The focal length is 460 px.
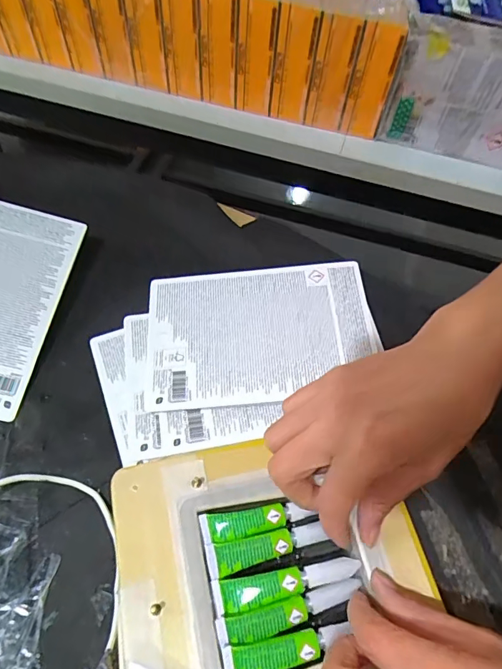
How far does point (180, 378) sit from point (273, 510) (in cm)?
11.5

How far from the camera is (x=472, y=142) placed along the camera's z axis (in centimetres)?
46.3

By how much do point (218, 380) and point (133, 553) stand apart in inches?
4.86

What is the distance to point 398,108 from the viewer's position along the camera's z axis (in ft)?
1.532

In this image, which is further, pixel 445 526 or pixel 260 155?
pixel 260 155

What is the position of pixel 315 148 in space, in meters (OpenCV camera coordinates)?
(0.068, -0.197, 0.488)

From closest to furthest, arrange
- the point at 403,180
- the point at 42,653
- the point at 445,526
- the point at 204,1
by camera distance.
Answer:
the point at 42,653 < the point at 445,526 < the point at 204,1 < the point at 403,180

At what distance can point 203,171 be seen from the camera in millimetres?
558

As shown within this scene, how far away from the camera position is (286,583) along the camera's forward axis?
24.8 centimetres

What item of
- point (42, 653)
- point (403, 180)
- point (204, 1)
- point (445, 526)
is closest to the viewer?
point (42, 653)

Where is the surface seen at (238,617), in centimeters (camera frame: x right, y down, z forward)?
(-0.6, 14.8, 24.1)

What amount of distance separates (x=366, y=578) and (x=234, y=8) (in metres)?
0.475

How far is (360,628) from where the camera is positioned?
21.4 cm

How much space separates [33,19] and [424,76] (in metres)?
0.412

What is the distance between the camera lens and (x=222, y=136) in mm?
509

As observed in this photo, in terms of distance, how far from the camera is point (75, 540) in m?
0.287

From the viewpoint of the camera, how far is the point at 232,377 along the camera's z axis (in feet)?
1.086

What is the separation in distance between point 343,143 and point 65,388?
0.368m

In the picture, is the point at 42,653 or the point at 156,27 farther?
the point at 156,27

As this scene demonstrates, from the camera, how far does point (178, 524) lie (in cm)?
26.3

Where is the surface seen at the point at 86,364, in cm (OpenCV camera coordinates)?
(-12.4, 2.3, 34.7)

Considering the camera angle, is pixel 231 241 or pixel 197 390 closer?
pixel 197 390

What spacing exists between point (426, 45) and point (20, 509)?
1.635 ft
